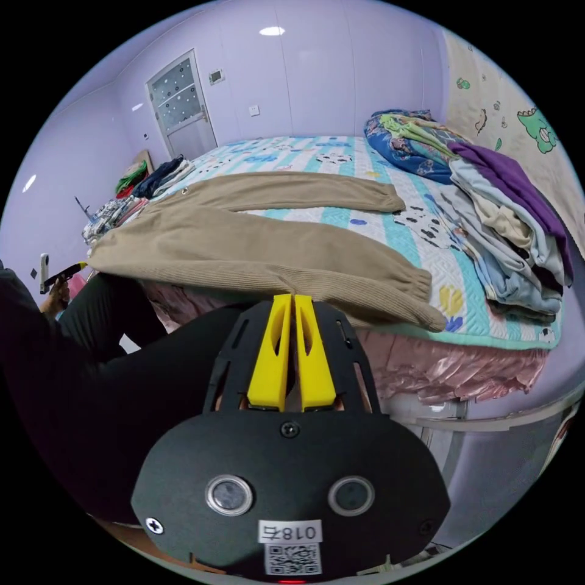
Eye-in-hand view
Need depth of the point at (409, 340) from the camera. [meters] 0.235
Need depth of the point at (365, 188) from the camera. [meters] 0.395
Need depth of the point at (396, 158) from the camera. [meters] 0.500
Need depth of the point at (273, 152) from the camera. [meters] 0.774
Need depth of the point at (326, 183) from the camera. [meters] 0.438
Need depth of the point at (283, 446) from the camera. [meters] 0.040
